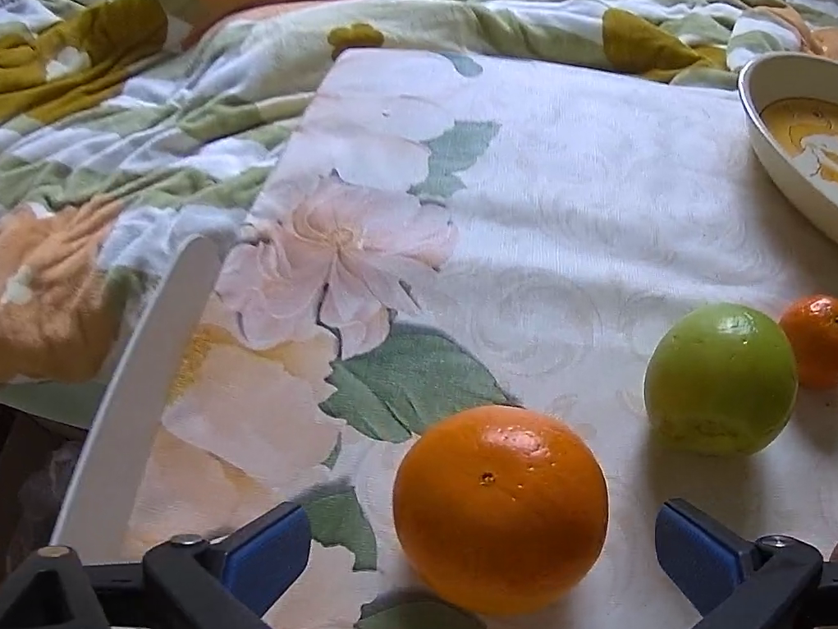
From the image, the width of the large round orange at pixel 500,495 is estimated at 5.6cm.
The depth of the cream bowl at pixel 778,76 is 31.8cm.
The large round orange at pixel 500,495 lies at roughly 14.7cm from the camera.
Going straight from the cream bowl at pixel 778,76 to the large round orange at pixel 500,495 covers 32.6cm.
